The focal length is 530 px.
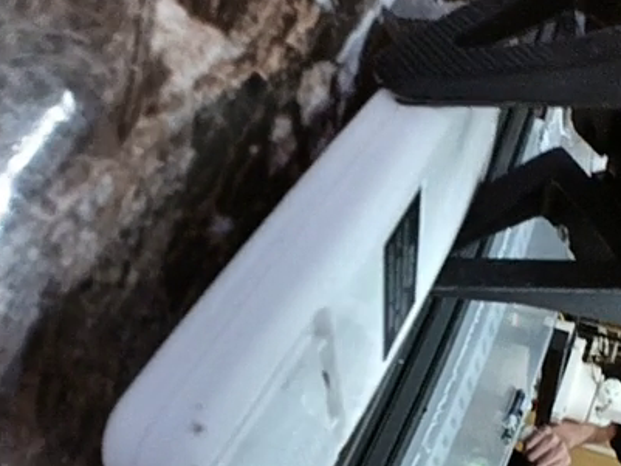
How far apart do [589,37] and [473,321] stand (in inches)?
6.41

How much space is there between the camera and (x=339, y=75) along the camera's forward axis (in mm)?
106

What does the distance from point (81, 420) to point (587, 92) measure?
99 mm

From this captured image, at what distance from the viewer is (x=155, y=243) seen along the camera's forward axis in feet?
0.246

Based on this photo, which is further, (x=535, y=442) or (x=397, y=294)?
(x=535, y=442)

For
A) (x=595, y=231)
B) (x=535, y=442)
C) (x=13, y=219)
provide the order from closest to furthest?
(x=13, y=219)
(x=595, y=231)
(x=535, y=442)

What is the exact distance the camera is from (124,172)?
6.7 centimetres

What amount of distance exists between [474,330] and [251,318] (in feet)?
0.638

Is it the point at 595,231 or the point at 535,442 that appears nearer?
the point at 595,231

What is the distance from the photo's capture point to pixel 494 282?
0.427 feet

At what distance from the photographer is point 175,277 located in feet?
0.261

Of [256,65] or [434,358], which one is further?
[434,358]

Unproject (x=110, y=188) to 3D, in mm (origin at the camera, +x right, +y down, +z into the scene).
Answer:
(-26, -6, 66)

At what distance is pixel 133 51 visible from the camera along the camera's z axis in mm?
64

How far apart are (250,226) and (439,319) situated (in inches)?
4.84

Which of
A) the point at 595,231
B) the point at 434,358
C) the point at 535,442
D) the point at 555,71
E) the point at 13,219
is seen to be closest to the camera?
the point at 13,219

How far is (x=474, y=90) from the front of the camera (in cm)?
8.9

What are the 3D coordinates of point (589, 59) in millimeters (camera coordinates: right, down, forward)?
(49, -31, 81)

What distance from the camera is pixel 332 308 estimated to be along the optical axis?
71 mm

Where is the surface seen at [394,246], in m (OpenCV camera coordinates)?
(0.014, 0.002, 0.085)

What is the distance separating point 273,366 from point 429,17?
0.369 ft

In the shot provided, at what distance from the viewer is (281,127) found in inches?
3.70

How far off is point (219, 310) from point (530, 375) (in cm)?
54.0
